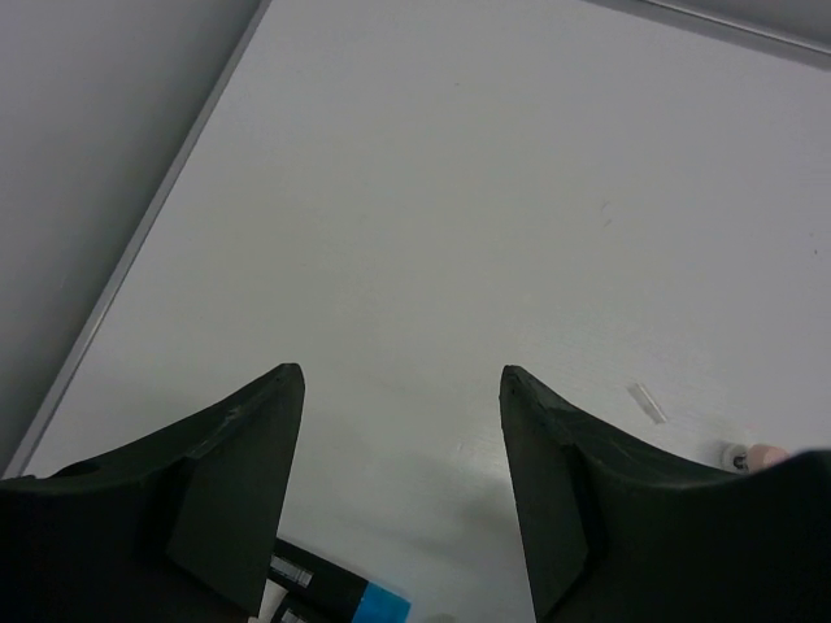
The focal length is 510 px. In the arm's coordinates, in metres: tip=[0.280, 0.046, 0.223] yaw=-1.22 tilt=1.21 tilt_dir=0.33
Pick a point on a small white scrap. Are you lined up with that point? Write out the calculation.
Small white scrap: pixel (636, 390)
Where the gripper would land if it went straight down: (396, 441)
Error right in the picture ~ 0.182 m
Error up in the picture ~ 0.037 m
Picture right, in the arm's axes = (cos(yaw), sin(yaw)) = (cos(-1.22), sin(-1.22)) = (0.344, -0.939)
Picture up, in the arm's axes = (-sin(yaw), cos(yaw)) = (0.939, 0.344)
Move = error right * picture right + error up * picture up = 0.182 * (0.344, -0.939) + 0.037 * (0.939, 0.344) = (0.097, -0.158) m
Goal = tip + move = (0.280, 0.046) + (0.097, -0.158) = (0.377, -0.112) m
Length of the move = sqrt(0.097**2 + (-0.158)**2) = 0.185 m
Lined up (within 0.02 m)? 0.185 >= 0.02, so no
